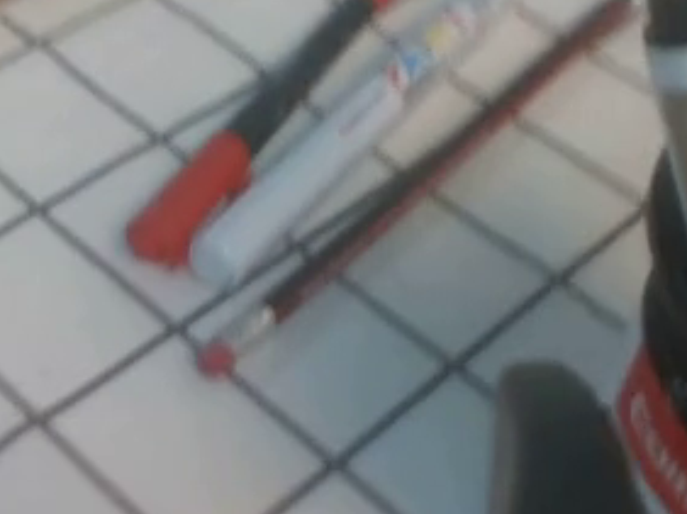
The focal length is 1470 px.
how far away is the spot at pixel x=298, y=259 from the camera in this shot approximately 34 centimetres
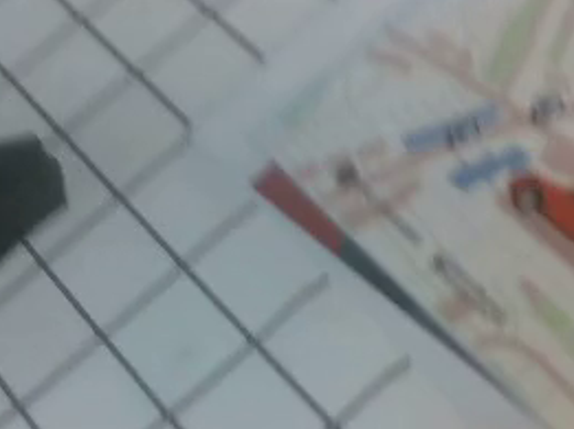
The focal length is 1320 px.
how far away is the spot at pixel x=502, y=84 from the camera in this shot approximately 46 centimetres
